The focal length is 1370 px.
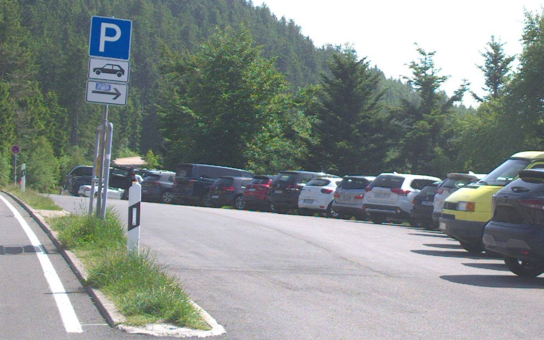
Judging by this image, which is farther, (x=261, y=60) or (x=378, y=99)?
(x=261, y=60)

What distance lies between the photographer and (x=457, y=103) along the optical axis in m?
64.5

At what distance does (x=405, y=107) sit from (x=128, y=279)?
5242 centimetres

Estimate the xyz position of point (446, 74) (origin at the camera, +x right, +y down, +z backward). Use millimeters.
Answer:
(8252, -4514, -64494)

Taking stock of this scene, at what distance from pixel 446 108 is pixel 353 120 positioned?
14.6 feet

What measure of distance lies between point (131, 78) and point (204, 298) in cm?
615

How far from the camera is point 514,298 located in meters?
16.1

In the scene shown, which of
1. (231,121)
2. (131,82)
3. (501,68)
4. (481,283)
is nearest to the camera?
(481,283)

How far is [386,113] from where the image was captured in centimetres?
6445

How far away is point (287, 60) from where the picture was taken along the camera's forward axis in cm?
7379

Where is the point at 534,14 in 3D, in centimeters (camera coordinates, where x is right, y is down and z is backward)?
(903, -532, -4691)

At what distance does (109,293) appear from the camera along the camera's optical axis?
1390cm

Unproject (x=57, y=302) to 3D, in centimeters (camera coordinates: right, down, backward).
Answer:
(-208, 128, -1330)

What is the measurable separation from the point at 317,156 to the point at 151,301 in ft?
172

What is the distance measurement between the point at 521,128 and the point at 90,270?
105ft

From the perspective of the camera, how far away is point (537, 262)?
18.3m

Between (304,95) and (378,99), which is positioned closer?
(378,99)

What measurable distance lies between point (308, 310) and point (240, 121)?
2244 inches

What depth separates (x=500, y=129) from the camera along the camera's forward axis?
5052 cm

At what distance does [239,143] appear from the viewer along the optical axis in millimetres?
71415

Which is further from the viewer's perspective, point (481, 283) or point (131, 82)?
point (131, 82)

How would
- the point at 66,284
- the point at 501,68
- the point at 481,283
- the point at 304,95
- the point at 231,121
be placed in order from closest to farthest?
the point at 66,284, the point at 481,283, the point at 501,68, the point at 231,121, the point at 304,95

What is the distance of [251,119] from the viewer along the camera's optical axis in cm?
7204
